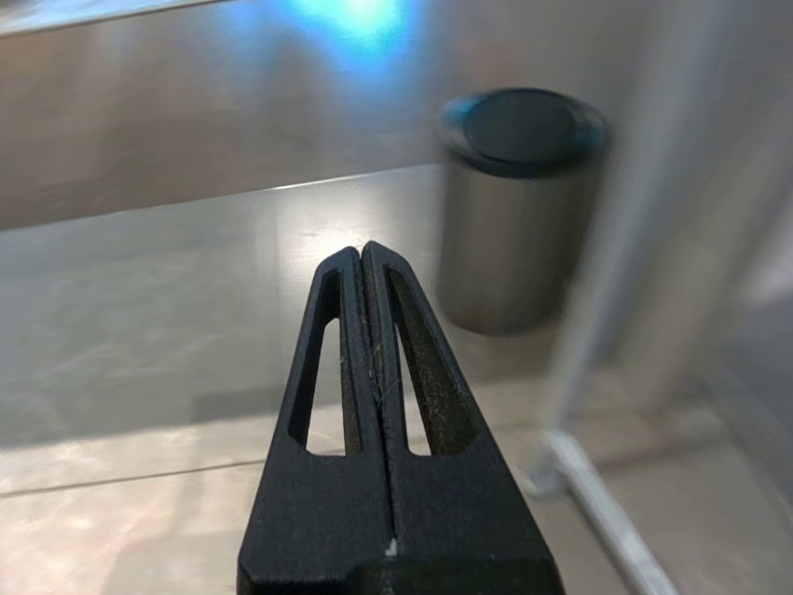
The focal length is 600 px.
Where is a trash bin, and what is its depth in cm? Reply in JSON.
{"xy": [520, 134], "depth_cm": 78.2}
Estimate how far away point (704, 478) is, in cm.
76.4
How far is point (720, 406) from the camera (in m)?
0.82
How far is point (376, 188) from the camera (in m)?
1.20
